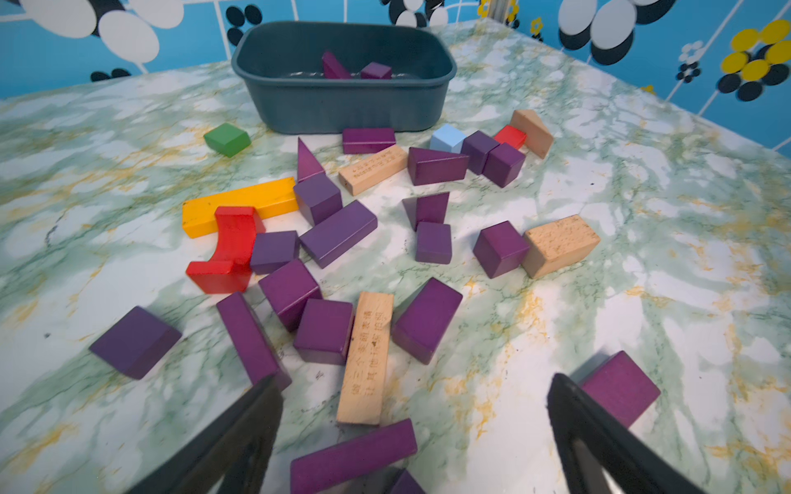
Aligning the TCP with the green cube @ (226, 139) requires a shift to the left.
Distance from the claw tips to the purple brick @ (138, 340) is estimated at 7.2 inches.
For a straight-on approach to the yellow bar @ (273, 199), shift the end effector 4.8 inches to the left and 0.0 inches up.
